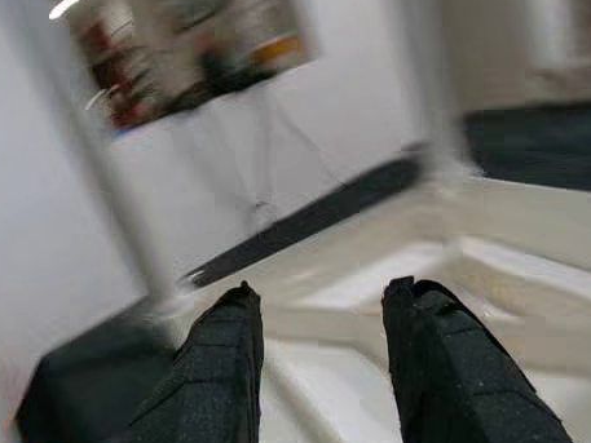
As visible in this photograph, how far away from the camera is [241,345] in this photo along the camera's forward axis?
7.7 cm

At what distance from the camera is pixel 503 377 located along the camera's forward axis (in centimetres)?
6.8

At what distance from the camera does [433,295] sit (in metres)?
0.09

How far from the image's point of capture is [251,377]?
7.8cm

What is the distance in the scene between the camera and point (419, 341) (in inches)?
3.21

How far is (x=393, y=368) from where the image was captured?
0.10 m

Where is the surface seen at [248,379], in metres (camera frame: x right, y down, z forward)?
(-0.007, 0.023, 0.074)

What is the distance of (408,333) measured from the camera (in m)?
0.09

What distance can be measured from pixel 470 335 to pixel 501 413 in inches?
0.59

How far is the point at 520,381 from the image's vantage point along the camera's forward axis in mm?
69

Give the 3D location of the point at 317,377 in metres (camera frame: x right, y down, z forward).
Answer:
(0.013, 0.101, 0.332)

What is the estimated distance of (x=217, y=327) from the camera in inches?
3.22

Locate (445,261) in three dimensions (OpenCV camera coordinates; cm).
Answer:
(11.9, 3.3, 42.1)
